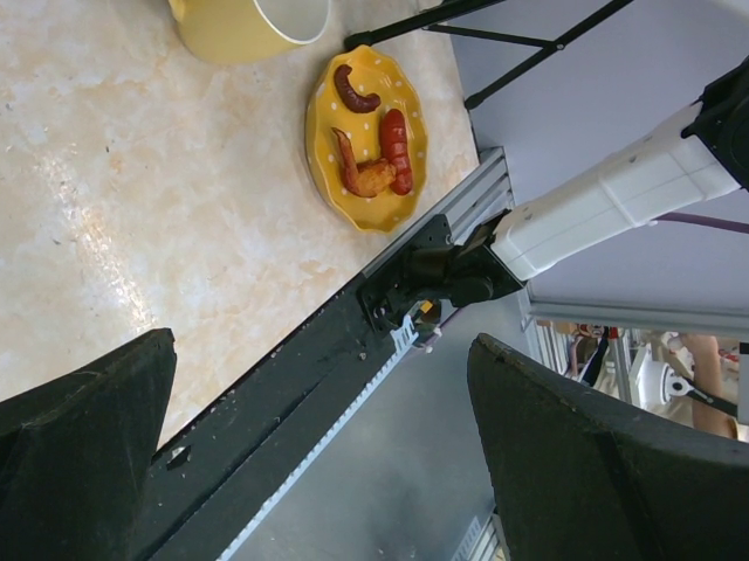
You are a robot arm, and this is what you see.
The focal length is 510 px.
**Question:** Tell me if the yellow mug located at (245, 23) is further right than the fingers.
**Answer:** Nope

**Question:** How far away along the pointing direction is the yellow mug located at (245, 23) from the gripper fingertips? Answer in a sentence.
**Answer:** Along the gripper's pointing direction, the yellow mug located at (245, 23) lies ahead of the fingertips by 27.0 centimetres.

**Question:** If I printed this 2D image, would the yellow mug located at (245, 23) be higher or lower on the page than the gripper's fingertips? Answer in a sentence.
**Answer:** In the 2D image, the yellow mug located at (245, 23) appears higher than the gripper's fingertips.

